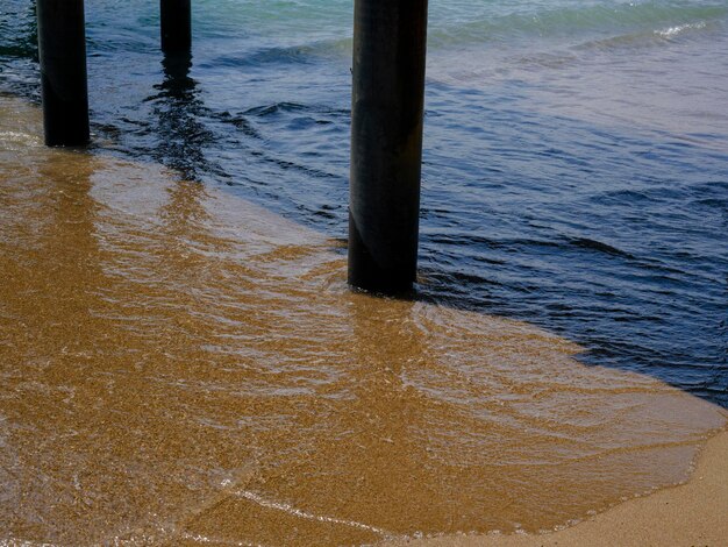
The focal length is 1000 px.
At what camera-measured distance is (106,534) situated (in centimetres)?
323

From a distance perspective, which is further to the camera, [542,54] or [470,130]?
[542,54]

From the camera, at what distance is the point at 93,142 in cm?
817

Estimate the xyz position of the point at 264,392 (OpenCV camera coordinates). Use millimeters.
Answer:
(-418, 501, 4191)

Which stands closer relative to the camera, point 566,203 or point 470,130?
point 566,203

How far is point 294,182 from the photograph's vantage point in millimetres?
7656

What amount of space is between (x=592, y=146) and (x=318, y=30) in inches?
336

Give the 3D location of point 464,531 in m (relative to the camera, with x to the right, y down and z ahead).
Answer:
(0.34, 0.86, 3.33)

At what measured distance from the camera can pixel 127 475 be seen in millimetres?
3543

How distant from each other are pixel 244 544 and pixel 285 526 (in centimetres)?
16

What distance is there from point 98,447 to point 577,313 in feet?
8.89

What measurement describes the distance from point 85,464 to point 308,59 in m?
10.9

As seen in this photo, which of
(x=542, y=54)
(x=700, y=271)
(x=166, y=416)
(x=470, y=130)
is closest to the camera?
(x=166, y=416)

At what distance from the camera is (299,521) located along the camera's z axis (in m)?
3.34

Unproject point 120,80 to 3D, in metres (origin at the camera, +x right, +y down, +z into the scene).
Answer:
(-2.76, -2.18, 11.28)

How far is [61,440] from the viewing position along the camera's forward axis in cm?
374

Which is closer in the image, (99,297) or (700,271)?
(99,297)

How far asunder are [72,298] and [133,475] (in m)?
1.74

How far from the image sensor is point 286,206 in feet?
22.8

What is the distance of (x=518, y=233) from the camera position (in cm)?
663

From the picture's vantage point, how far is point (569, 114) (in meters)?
10.6

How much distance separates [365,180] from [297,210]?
187 centimetres

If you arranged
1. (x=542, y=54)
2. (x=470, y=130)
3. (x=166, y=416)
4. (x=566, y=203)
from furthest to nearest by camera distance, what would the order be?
1. (x=542, y=54)
2. (x=470, y=130)
3. (x=566, y=203)
4. (x=166, y=416)
